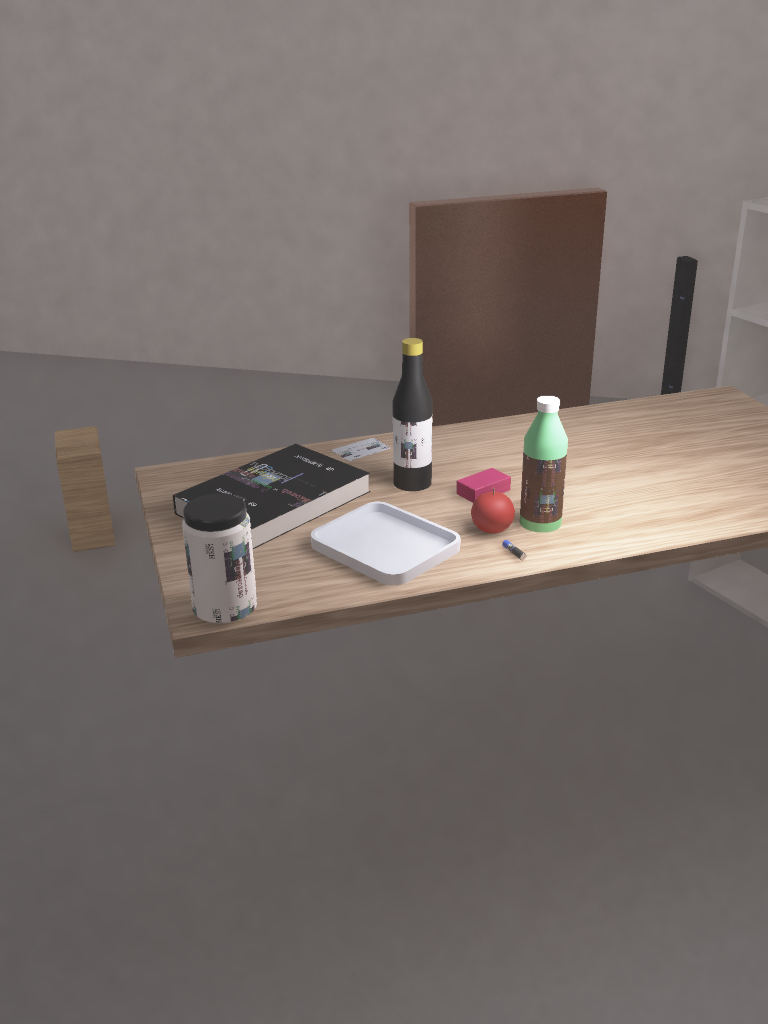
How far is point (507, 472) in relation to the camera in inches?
64.21

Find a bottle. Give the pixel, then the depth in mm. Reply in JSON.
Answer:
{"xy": [544, 469], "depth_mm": 1409}

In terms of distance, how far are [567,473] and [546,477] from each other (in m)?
0.221

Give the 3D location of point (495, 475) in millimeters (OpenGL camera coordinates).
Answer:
(171, 56, -1566)

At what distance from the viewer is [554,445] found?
1.394m

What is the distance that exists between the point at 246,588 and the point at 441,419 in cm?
214.7

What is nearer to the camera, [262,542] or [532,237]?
[262,542]

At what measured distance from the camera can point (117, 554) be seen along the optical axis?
9.634 ft

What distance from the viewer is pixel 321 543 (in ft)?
4.606

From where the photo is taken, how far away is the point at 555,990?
166.3cm

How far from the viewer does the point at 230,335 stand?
13.896 feet

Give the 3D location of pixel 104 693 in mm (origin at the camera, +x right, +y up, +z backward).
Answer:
(-648, -421, -2369)

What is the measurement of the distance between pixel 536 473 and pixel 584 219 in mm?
1991

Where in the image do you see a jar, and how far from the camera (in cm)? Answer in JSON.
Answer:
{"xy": [219, 558], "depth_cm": 121.3}

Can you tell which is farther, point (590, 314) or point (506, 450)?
point (590, 314)

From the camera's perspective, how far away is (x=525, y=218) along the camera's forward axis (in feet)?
10.195

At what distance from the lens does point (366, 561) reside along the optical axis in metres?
1.386

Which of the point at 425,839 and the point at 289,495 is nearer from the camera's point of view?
the point at 289,495

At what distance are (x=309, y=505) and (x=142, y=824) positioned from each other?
34.89 inches
